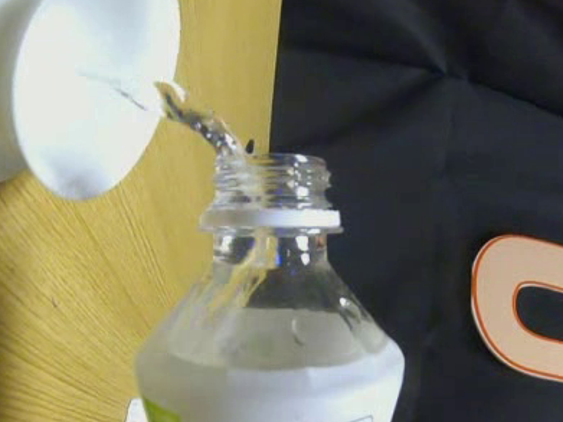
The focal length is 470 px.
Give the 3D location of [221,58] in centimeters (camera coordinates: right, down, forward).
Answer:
(-6.2, -19.3, 47.7)

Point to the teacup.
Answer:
[92, 74]

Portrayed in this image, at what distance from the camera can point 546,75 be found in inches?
31.10

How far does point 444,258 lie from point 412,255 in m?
0.048

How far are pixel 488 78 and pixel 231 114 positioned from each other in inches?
22.55

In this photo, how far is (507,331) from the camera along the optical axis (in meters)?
0.545

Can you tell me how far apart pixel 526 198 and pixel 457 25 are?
420 millimetres

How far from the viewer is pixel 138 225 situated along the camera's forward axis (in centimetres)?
37.0

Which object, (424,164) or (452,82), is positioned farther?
(452,82)

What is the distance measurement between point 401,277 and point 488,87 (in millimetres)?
535

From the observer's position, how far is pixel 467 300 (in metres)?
0.576

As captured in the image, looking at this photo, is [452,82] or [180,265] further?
[452,82]

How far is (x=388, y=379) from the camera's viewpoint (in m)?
0.079

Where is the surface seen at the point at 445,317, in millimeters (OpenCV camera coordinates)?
(216, 148, 559)

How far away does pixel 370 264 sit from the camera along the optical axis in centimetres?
60.6

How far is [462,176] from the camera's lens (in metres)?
0.712

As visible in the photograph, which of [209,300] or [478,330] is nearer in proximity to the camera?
[209,300]

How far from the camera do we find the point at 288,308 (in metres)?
0.086
